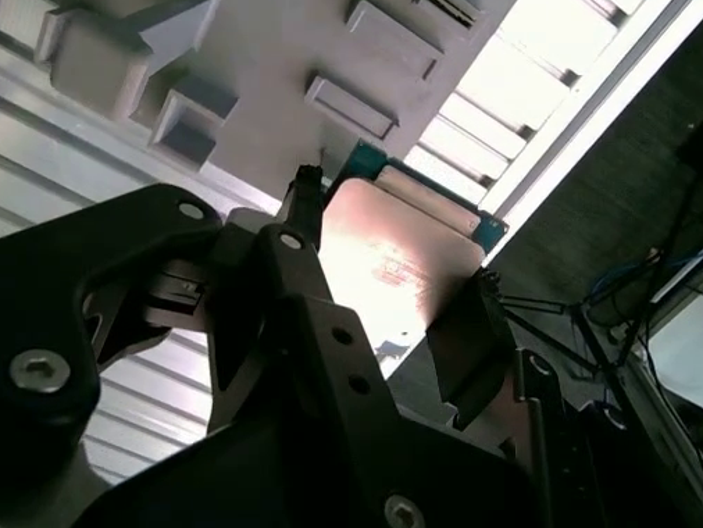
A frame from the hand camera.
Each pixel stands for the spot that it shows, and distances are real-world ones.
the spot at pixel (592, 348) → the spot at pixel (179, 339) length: 997mm
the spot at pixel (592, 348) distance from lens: 1185mm
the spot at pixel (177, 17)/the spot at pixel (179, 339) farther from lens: the spot at pixel (179, 339)
